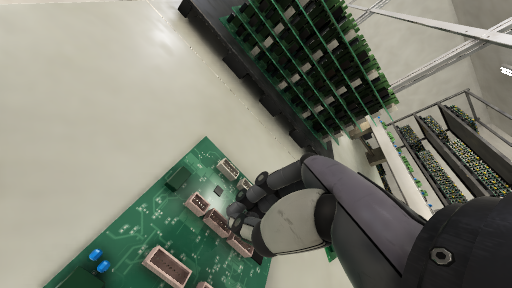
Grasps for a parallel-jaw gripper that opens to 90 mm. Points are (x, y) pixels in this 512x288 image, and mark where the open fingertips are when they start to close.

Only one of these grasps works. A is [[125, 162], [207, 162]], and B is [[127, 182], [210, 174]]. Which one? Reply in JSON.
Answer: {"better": "B", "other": "slips"}

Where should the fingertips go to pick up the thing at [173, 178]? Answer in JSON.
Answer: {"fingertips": [[133, 193], [207, 171]]}

